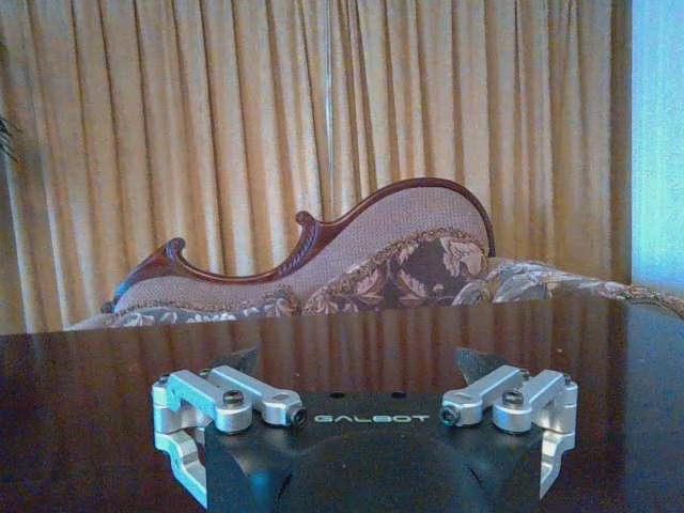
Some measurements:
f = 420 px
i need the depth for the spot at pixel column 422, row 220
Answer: About 1.71 meters.
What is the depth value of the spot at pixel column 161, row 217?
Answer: The depth is 2.29 meters.
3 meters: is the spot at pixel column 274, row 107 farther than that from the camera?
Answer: No
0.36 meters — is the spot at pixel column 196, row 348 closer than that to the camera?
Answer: No
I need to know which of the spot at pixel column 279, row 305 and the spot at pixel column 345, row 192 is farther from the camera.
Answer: The spot at pixel column 345, row 192 lies farther out.
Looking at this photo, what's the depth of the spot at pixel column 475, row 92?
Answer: The spot at pixel column 475, row 92 sits about 2.25 meters away.
